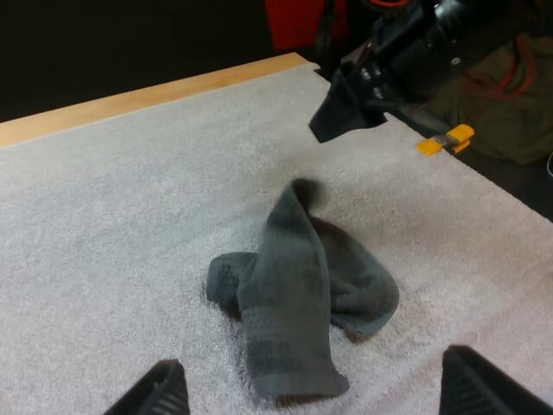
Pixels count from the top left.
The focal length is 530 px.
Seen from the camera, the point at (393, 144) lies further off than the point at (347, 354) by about 24.0 centimeters.
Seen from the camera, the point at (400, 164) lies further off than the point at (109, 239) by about 16.6 centimeters.
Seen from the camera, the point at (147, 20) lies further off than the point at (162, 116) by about 11.0 centimeters.
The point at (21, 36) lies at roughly 69.4 centimeters from the camera.
